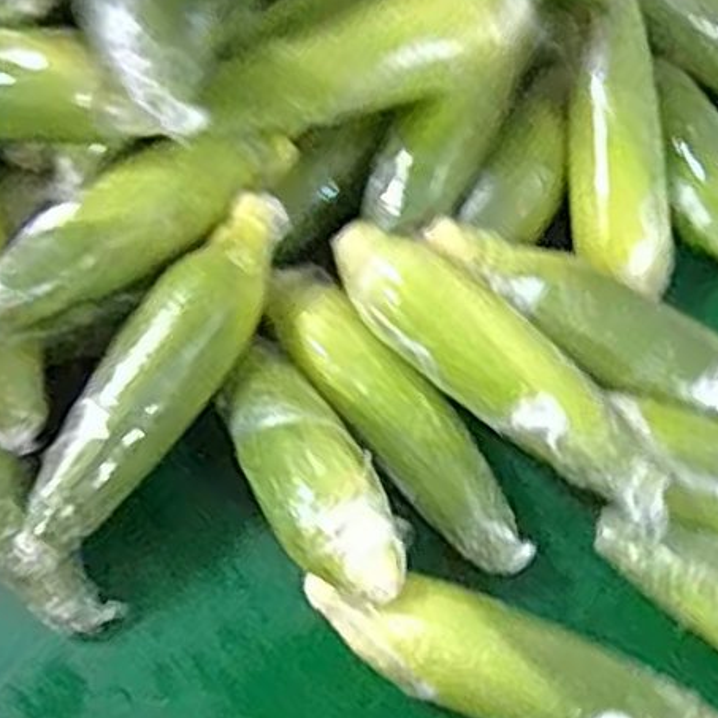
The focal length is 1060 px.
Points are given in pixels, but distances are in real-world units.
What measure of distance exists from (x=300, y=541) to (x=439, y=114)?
286mm

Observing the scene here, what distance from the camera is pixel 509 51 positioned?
0.666m

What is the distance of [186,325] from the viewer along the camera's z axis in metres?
0.631

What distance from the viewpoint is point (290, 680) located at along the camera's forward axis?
2.078ft

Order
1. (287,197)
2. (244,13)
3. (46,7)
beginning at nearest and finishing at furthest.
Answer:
(46,7), (244,13), (287,197)

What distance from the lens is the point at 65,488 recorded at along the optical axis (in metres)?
0.598

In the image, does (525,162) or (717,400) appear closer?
(717,400)

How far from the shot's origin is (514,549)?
2.045ft

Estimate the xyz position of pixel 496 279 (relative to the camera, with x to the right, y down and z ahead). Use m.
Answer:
(0.085, -0.048, 0.652)

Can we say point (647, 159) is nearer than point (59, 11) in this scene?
No

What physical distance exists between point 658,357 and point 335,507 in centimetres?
22.2

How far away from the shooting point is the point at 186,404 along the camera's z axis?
24.97 inches

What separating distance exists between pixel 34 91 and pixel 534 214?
0.323 m

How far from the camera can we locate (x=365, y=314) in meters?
0.635

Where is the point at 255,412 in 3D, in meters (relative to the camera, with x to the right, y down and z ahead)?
(-0.061, 0.032, 0.629)

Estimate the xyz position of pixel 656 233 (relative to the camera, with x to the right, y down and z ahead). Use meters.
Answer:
(0.192, -0.080, 0.681)

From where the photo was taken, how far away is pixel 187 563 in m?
0.656

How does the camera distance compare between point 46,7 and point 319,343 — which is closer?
point 46,7

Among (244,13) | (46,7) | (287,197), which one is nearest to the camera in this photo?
(46,7)

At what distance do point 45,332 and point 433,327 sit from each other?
0.226 m

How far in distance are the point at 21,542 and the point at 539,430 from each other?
0.305 metres

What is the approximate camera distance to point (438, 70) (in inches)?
25.90

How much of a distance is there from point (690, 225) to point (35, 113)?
1.386 ft
